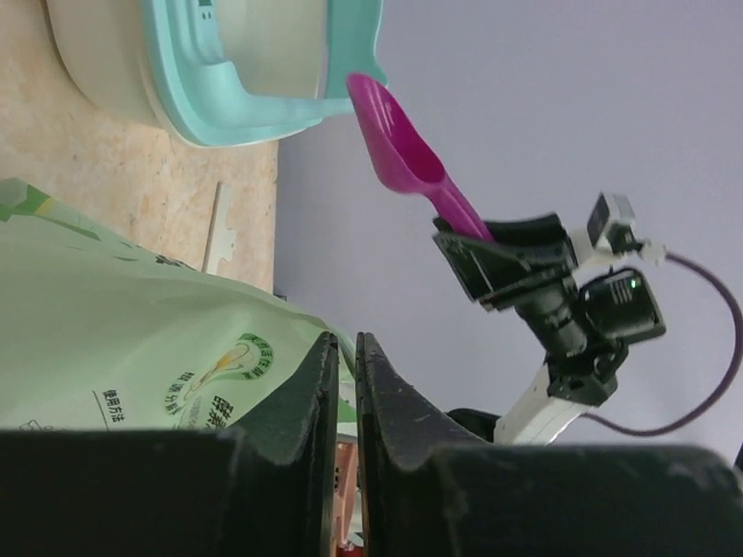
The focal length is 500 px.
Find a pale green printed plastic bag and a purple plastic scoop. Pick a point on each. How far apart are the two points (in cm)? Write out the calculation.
Pale green printed plastic bag: pixel (29, 325), depth: about 16.5 cm
Purple plastic scoop: pixel (409, 168), depth: about 42.5 cm
Gap in the image plane: about 19.1 cm
Depth gap = 42.5 - 16.5 = 26.0 cm
Distance = sqrt(gap in the image plane^2 + depth gap^2) = sqrt(19.1^2 + 26.0^2) = 32.3 cm
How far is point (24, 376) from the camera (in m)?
0.159
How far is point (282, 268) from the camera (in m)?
1.018
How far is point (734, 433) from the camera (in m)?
0.962
